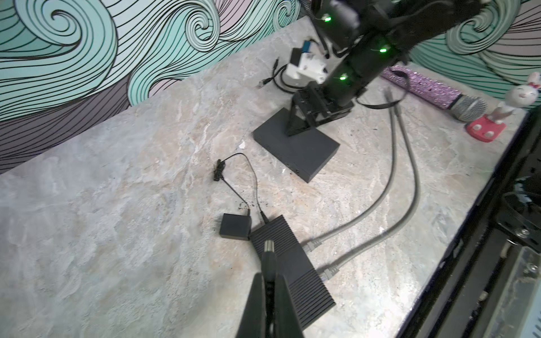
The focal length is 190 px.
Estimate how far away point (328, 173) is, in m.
0.393
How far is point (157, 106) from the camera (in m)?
0.513
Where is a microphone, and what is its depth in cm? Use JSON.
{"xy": [466, 107], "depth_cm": 41.8}
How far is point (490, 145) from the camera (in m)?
0.409
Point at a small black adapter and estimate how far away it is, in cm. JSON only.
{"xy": [235, 227], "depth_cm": 31.9}
